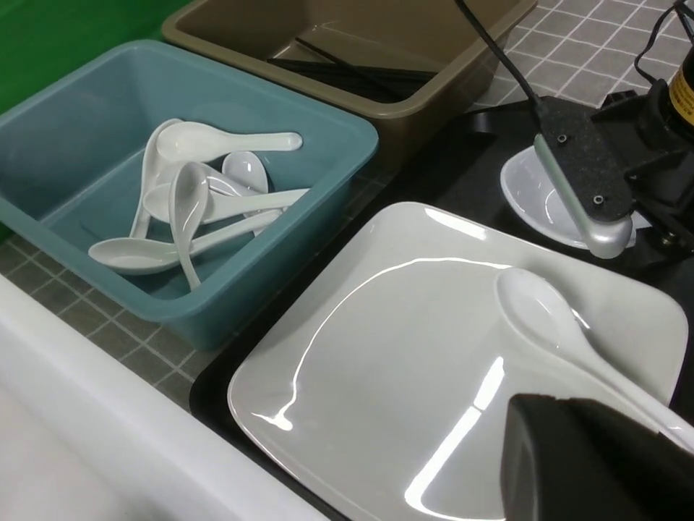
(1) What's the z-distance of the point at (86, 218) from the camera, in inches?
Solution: About 23.4 inches.
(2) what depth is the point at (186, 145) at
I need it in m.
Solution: About 0.602 meters.
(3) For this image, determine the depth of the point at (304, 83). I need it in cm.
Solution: About 54.8 centimeters.
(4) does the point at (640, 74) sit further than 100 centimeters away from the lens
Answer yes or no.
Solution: No.
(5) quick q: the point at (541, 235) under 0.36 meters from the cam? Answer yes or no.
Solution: No.
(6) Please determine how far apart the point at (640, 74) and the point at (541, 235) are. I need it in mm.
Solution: About 245 millimeters.
